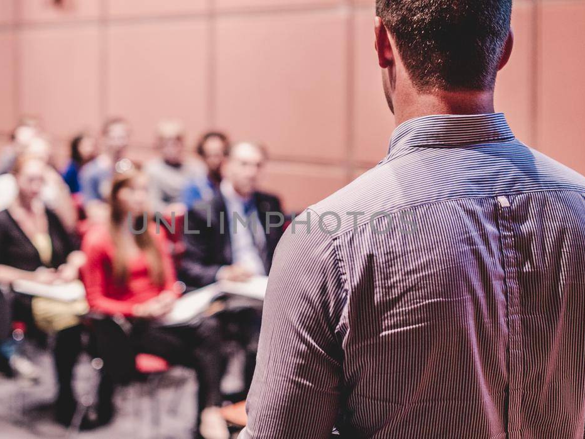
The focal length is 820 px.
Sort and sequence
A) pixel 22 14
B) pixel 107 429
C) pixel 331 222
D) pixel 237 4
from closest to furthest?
pixel 331 222 → pixel 107 429 → pixel 237 4 → pixel 22 14

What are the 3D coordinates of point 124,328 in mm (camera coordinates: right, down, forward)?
(-741, 480, 3569)

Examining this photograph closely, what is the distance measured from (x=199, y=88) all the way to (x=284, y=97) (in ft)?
3.00

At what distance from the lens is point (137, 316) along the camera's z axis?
3722 millimetres

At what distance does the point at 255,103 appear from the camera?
592 cm

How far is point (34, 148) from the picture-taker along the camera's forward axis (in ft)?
19.2

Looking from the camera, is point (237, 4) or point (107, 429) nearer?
point (107, 429)

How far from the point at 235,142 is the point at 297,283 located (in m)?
5.19

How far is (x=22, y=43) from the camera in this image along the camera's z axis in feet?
25.9

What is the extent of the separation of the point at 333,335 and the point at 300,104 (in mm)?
4785

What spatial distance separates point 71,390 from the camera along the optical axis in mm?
4173

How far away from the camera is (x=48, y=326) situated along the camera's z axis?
13.3 feet

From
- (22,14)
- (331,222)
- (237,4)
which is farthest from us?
(22,14)

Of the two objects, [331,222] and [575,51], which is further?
[575,51]

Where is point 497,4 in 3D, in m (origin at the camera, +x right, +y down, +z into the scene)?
(0.24, -0.25, 0.97)

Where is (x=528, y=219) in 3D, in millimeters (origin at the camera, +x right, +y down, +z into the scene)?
(281, 0, 981)

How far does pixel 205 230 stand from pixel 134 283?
0.67 m

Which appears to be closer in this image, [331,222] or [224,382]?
[331,222]

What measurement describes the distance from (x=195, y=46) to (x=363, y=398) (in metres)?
5.64

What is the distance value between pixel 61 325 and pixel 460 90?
3.39 m

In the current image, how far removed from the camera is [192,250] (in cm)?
454

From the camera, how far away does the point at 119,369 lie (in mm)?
3551

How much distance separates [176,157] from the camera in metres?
6.01
